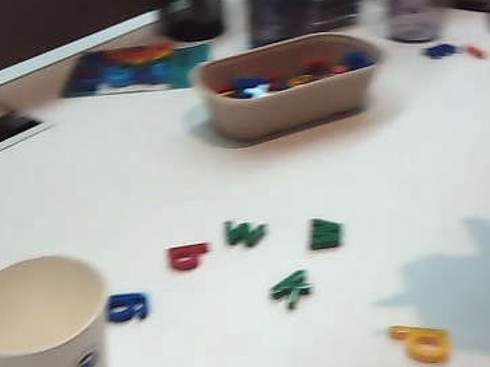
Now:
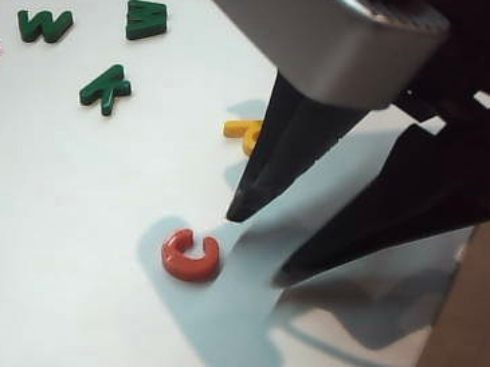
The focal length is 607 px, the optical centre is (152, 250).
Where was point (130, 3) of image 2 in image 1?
[313, 221]
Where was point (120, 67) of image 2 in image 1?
[303, 272]
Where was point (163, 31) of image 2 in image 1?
[339, 244]
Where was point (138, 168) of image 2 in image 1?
[317, 355]
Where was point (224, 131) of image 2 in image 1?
[390, 334]
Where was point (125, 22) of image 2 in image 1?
[308, 235]
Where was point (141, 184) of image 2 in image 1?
out of view
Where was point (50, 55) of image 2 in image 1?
[248, 257]
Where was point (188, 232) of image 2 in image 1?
out of view
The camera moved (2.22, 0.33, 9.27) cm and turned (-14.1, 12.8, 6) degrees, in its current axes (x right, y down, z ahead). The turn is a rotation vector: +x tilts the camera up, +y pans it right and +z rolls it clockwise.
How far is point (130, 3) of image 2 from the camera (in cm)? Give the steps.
Match in image 1: (313, 221)
Lens distortion: small
Corrected for the turn = (313, 221) rotated by (14.1, -12.8, -6) degrees = (166, 59)
Shift in y = 59 - 3 = 56 px
Pixels from centre = 59 - 250 = -191 px
Depth = (focal length * move down - pixels from centre * move ahead) / shift = (607 * 0.33 - (-191) * 9.27) / 56 = (200.31 - (-1770.57)) / 56 = 1970.88 / 56 = 35.2 cm
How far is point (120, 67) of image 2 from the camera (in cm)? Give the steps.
Match in image 1: (303, 272)
Lens distortion: small
Corrected for the turn = (303, 272) rotated by (14.1, -12.8, -6) degrees = (159, 113)
Shift in y = 113 - 67 = 46 px
Pixels from centre = 113 - 250 = -137 px
Depth = (focal length * move down - pixels from centre * move ahead) / shift = (607 * 0.33 - (-137) * 9.27) / 46 = (200.31 - (-1269.99)) / 46 = 1470.3 / 46 = 32.0 cm
